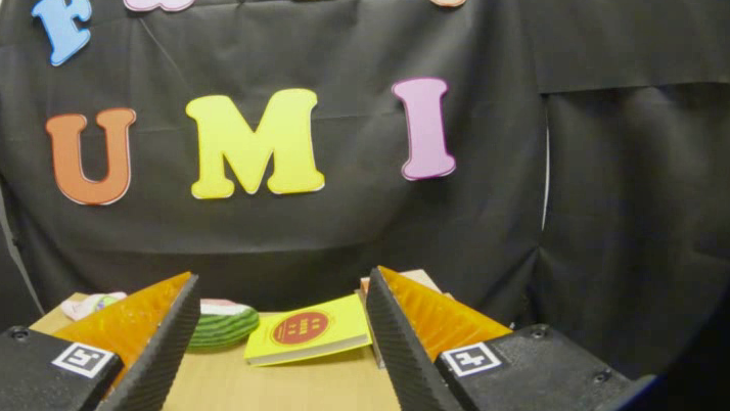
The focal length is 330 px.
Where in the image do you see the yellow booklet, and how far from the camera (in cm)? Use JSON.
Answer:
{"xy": [308, 329], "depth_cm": 67.0}

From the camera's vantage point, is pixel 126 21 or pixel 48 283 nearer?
pixel 126 21

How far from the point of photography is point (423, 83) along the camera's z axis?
847 mm

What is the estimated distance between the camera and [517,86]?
911 millimetres

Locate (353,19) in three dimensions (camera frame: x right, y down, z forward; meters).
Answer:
(-0.006, -0.577, 0.774)

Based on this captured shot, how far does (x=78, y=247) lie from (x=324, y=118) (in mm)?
872

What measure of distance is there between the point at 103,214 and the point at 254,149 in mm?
499

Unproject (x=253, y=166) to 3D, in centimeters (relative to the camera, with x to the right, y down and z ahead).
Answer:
(-28.2, -11.1, 79.6)

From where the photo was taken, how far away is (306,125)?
2.645 ft

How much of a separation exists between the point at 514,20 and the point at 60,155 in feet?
5.073

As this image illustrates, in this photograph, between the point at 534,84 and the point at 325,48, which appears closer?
the point at 325,48

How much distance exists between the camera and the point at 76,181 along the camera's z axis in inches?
26.62

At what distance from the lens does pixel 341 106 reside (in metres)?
0.817

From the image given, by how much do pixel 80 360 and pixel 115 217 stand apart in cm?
90.9

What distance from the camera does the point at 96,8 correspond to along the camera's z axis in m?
0.556

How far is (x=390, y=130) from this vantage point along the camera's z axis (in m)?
0.852

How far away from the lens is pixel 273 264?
857 mm
